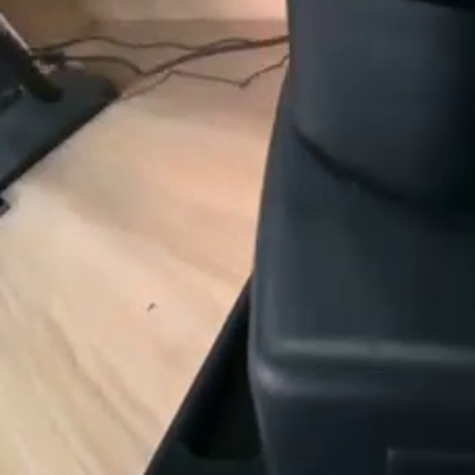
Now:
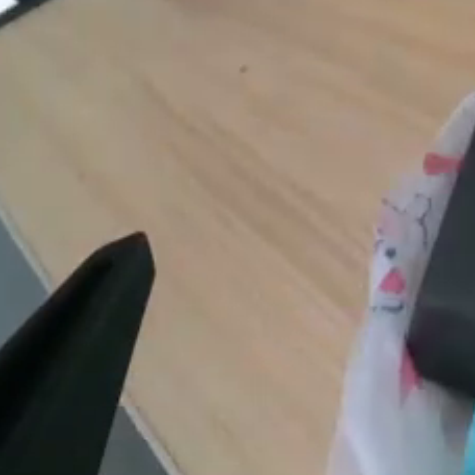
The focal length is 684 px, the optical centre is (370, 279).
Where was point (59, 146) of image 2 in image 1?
out of view
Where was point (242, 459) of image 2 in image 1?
out of view
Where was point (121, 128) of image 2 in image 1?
[30, 397]
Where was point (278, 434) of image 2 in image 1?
out of view
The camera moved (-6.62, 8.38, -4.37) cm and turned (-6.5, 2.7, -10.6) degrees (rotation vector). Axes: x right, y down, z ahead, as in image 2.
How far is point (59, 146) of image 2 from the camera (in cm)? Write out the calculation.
Same point in image 1: out of view, so can't triangulate
Depth ≈ 44.8 cm
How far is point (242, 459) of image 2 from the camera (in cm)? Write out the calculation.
Same point in image 1: out of view, so can't triangulate
Depth ≈ 26.3 cm
